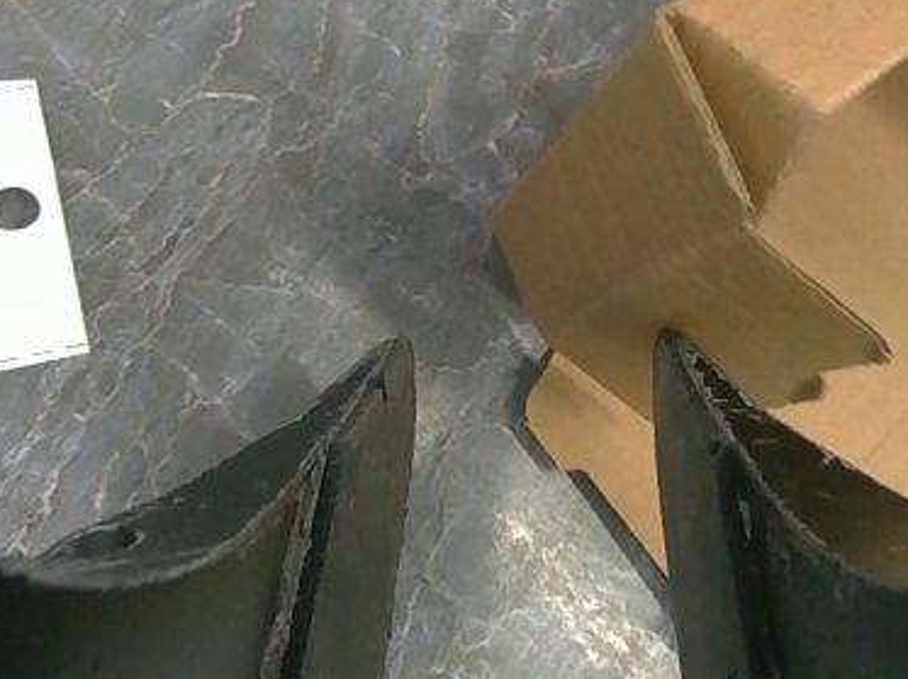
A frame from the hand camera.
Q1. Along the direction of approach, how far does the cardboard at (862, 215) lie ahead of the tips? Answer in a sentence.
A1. The cardboard is 6.9cm ahead.

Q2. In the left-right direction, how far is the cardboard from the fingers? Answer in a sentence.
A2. It's 7.8cm right.

